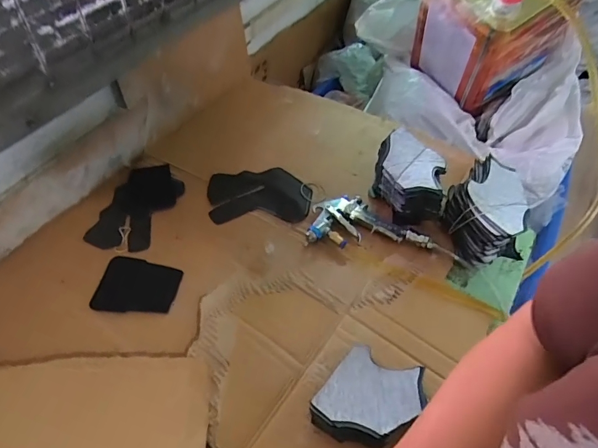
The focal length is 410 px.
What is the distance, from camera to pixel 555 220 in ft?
3.49

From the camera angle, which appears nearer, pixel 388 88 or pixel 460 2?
pixel 460 2

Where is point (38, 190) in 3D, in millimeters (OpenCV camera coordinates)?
(-396, -51, 598)

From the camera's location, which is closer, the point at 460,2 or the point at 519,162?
the point at 460,2

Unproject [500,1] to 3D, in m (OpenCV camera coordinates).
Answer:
(0.351, -0.390, 0.745)

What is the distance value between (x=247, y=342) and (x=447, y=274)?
34.3 centimetres

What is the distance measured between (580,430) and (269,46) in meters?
1.15

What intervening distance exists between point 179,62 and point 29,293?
63.1 centimetres

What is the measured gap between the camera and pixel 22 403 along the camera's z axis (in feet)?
1.64

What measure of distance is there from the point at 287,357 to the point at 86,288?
13.28 inches

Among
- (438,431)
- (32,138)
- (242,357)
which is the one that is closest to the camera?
(438,431)

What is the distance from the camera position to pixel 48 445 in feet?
1.61

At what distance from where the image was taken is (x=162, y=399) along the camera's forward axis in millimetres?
544

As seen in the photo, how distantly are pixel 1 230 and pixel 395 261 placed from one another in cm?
61.3

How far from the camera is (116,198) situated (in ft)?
2.49

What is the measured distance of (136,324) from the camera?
59.6 centimetres

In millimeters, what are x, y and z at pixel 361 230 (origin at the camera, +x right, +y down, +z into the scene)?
(107, 11, 717)

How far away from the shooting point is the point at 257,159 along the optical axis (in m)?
0.93

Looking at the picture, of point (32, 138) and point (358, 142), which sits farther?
point (358, 142)

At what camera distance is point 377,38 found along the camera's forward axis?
1.10 metres

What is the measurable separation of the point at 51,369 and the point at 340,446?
1.275ft

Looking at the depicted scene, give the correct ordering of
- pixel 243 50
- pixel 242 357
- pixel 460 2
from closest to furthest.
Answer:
pixel 242 357 < pixel 460 2 < pixel 243 50

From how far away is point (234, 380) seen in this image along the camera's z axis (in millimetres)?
560
